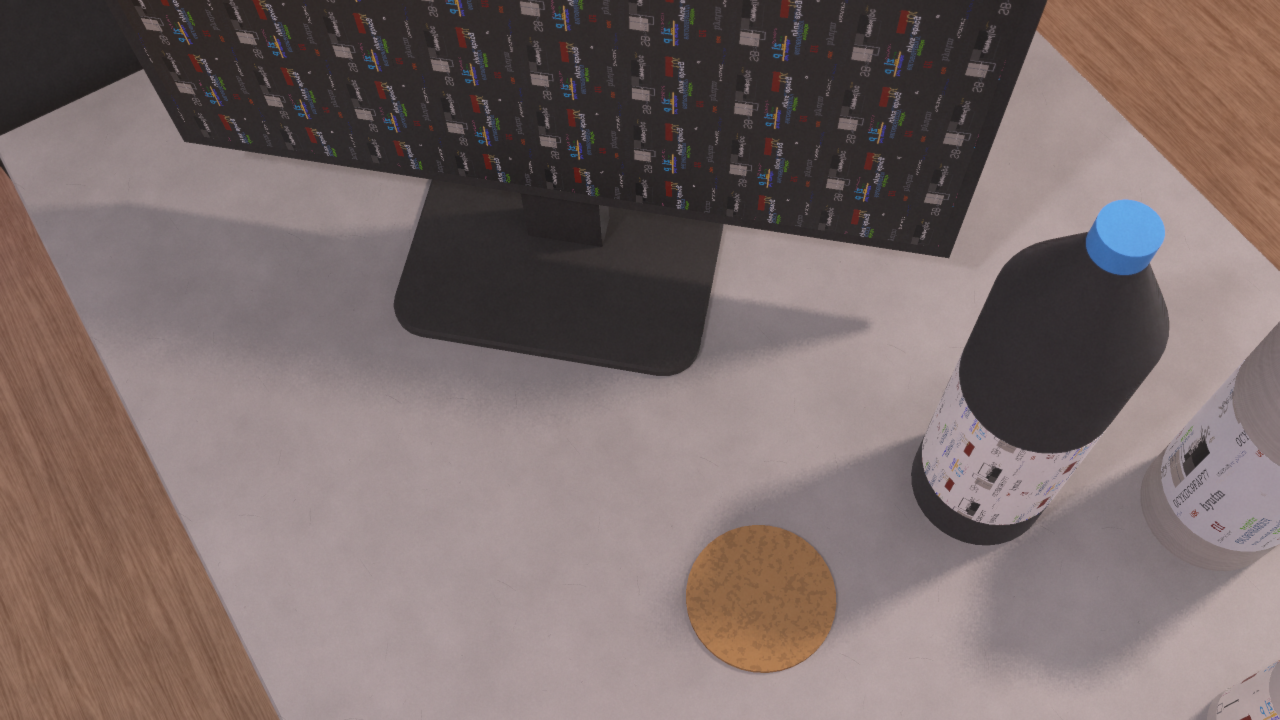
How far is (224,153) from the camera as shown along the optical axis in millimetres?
977

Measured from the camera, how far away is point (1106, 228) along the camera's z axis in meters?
0.569

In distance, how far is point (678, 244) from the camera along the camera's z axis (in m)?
0.922

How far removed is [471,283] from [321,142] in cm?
14.2

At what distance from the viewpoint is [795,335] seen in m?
0.898

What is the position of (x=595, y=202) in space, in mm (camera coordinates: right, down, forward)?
(-30, -105, 853)

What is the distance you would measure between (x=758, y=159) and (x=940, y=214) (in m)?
0.119

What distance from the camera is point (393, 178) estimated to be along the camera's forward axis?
0.964 m

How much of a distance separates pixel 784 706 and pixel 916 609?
4.14 inches

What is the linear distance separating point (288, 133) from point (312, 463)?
221mm

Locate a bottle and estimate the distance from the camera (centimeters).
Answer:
(1043, 375), 62.1 centimeters

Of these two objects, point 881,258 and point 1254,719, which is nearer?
point 1254,719

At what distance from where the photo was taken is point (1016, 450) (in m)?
0.693

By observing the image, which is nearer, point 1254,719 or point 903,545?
point 1254,719

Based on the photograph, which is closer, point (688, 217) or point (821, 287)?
point (688, 217)

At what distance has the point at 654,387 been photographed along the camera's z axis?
882mm

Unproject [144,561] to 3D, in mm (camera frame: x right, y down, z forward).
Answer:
(-701, 285, 1808)

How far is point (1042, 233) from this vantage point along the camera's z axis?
0.932 meters
